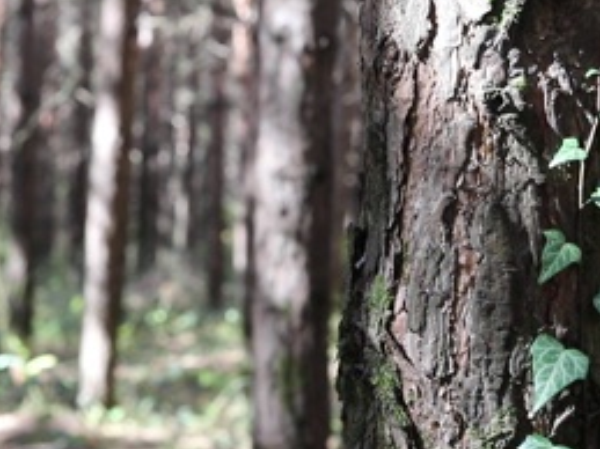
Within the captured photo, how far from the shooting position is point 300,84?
7.06m

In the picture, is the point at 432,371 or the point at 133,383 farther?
the point at 133,383

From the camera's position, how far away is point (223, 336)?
66.9ft

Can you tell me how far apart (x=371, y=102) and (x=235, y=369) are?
49.4 feet

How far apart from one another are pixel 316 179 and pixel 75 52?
28.4 m

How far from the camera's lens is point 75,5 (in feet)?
127

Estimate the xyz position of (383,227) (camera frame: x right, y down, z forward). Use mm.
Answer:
(136, 6, 2423)

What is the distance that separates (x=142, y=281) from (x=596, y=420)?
89.3ft

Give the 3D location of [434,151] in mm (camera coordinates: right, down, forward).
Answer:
(214, -116, 2352)

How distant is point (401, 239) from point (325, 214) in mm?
4751

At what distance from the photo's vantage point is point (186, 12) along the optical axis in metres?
25.5

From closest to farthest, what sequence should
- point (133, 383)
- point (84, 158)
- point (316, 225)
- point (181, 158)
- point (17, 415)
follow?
point (316, 225) < point (17, 415) < point (133, 383) < point (84, 158) < point (181, 158)

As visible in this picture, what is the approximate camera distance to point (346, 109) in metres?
16.8

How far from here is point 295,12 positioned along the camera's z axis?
706 centimetres

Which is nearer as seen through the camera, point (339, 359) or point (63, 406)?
point (339, 359)

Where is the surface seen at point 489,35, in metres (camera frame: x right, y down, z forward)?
(0.30, -0.30, 2.32)

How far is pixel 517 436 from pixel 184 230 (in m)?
33.0

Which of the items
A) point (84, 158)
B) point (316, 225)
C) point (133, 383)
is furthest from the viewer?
point (84, 158)

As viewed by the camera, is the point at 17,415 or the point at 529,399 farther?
the point at 17,415

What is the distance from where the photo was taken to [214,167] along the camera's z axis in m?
25.1

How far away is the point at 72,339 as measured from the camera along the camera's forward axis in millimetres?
19373

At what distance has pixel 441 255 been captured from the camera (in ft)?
7.71

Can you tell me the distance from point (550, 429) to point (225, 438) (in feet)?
37.3
